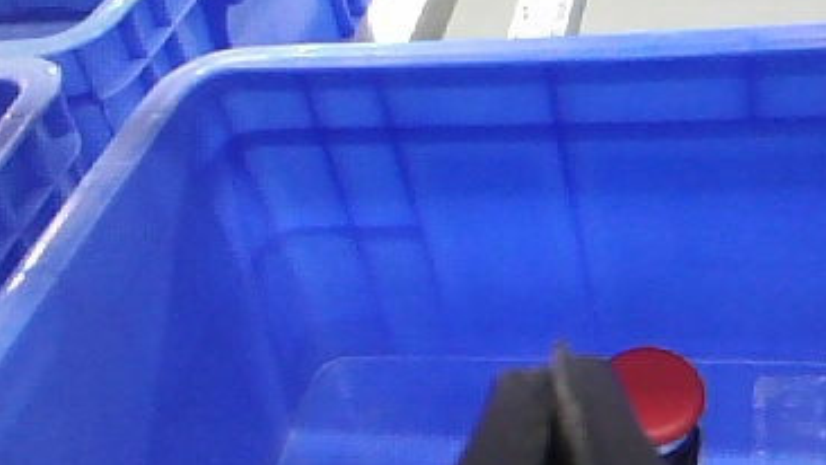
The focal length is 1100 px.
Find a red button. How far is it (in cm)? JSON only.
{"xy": [662, 384], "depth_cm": 36.4}
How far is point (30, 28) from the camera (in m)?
0.79
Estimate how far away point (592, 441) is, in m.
0.10
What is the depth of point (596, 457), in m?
0.09
